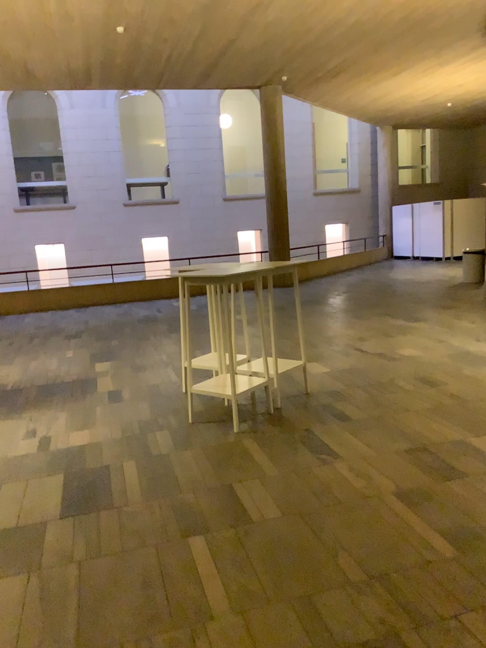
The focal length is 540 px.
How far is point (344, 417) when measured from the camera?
161 inches

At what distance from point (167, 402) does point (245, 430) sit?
1.01m

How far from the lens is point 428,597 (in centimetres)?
210

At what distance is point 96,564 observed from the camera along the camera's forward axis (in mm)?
2459

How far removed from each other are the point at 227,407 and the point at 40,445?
145 centimetres

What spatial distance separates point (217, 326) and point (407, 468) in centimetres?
187

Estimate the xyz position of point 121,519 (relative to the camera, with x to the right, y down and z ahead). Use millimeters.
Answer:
(-639, 1072, 2848)

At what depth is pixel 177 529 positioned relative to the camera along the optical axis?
2709 mm

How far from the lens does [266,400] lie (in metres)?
4.47

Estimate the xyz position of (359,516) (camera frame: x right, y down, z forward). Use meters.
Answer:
(0.59, 1.01, 2.71)

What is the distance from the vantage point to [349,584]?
2.20 meters

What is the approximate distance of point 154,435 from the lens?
401 centimetres

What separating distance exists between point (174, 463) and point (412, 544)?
1.61m

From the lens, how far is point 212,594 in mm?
2195

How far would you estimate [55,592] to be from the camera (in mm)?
2281

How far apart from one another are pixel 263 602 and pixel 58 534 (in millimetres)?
1192

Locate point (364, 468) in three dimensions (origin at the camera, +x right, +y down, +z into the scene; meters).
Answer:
(0.74, 0.91, 3.23)
